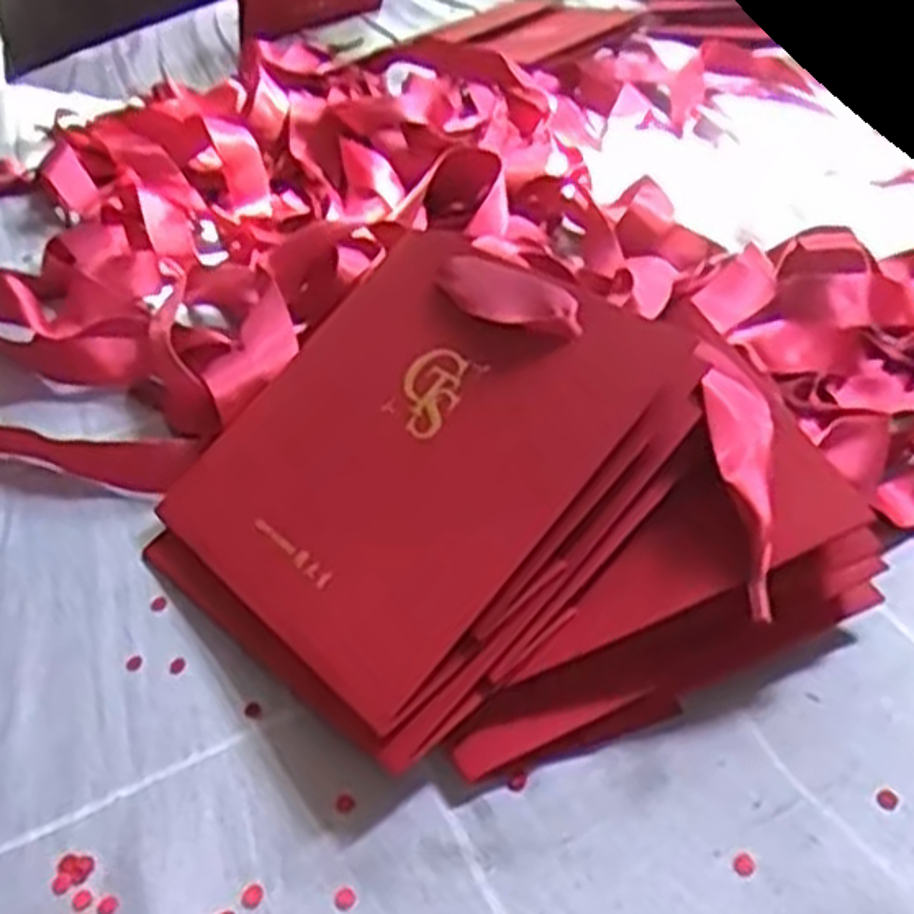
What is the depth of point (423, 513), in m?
0.360
